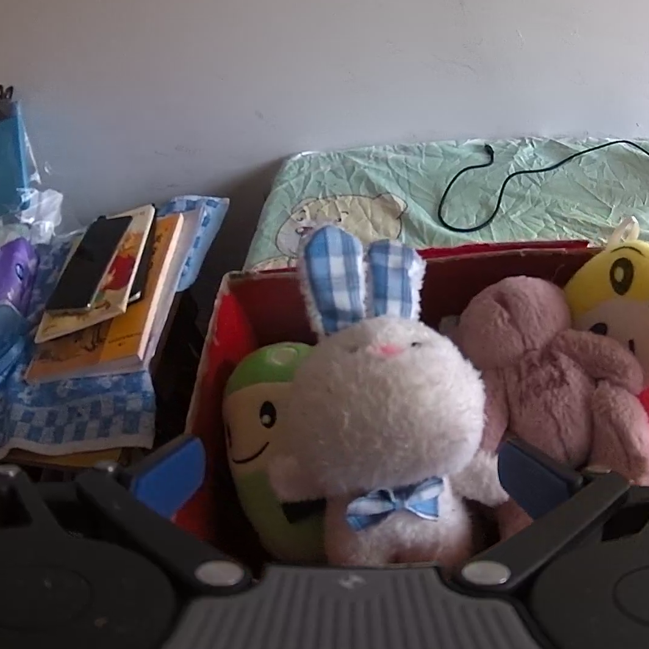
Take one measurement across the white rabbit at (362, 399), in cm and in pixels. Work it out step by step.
Physical size ≈ 7.2 cm
Edges: (291, 389), (483, 416)
Apparent size = sqrt((483 - 291)^2 + (416 - 389)^2) = 194 px
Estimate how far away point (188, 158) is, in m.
0.651
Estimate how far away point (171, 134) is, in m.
0.617
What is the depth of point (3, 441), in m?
0.391
